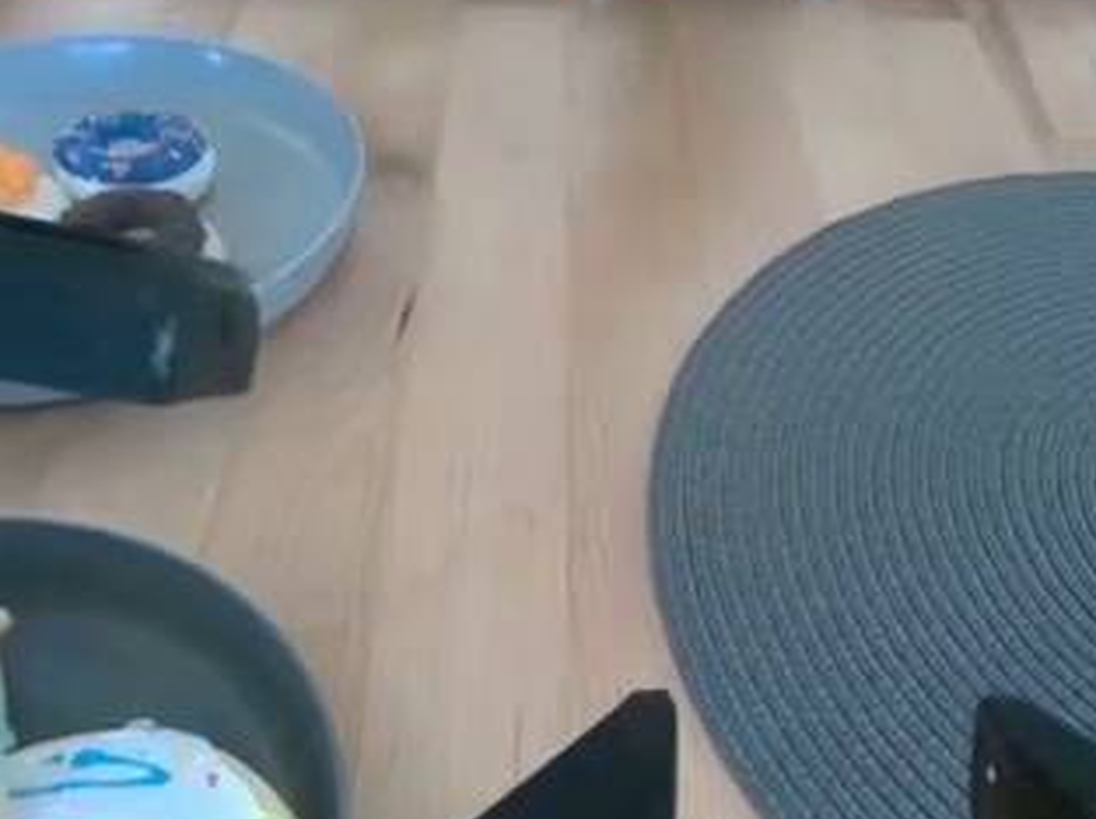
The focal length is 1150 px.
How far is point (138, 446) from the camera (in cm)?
31.4
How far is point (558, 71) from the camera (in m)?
0.471
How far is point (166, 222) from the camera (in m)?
0.345
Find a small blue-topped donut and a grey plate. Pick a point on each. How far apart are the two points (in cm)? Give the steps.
Small blue-topped donut: pixel (131, 145), depth ≈ 37.7 cm
Grey plate: pixel (5, 92), depth ≈ 41.0 cm
Difference in the image plane ≈ 7.1 cm
Depth difference = 41.0 - 37.7 = 3.3 cm
Distance = sqrt(difference in the image plane^2 + depth difference^2) = sqrt(7.1^2 + 3.3^2) = 7.8 cm
